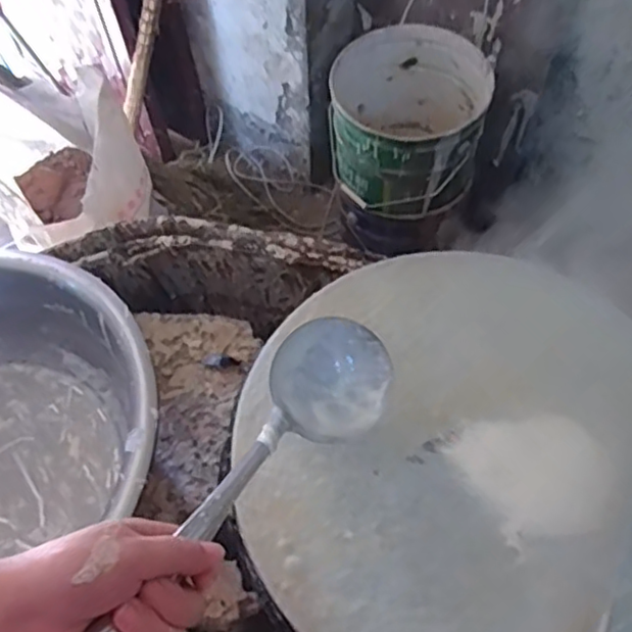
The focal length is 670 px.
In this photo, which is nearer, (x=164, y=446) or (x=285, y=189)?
(x=164, y=446)

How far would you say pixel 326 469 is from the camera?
55.0 centimetres

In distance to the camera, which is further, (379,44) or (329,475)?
(379,44)

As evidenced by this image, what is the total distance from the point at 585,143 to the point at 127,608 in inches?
54.99

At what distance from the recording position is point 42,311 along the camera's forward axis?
0.868 m

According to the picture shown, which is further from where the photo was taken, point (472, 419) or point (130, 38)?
point (130, 38)

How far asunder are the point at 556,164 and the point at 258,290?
2.711ft

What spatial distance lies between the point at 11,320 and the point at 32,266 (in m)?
0.113

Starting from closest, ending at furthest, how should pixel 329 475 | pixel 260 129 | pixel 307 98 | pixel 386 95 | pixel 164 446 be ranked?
1. pixel 329 475
2. pixel 164 446
3. pixel 386 95
4. pixel 307 98
5. pixel 260 129

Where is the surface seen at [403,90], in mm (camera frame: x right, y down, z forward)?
(192, -493, 1465)

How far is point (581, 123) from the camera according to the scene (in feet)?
4.682

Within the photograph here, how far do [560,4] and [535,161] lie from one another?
0.341 meters

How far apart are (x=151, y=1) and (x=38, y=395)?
3.210 ft

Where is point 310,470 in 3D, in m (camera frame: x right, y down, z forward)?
(-0.004, 0.125, 0.551)

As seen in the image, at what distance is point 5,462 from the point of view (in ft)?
2.839

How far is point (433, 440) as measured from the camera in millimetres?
556

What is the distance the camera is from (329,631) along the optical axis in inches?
19.58

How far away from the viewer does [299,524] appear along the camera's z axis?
1.752 ft

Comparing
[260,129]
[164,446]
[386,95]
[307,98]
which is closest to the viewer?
[164,446]

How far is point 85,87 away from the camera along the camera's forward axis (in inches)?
44.35

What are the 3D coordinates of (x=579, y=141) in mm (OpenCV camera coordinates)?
(566, -375, 1450)

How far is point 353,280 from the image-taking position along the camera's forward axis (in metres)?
0.656
